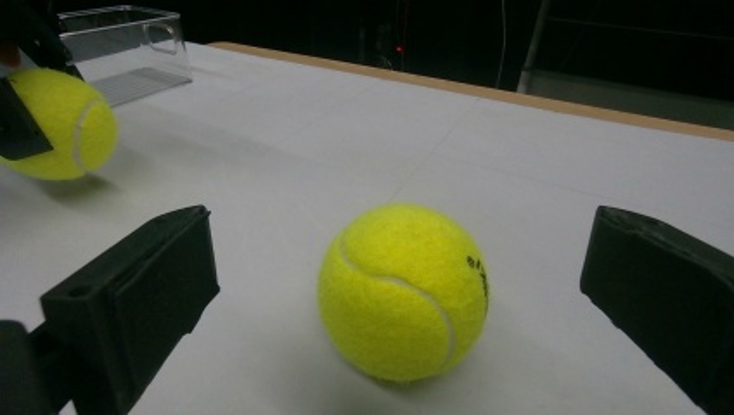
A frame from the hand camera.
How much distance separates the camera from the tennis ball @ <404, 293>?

11.7 centimeters

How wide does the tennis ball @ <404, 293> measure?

5.8 centimeters

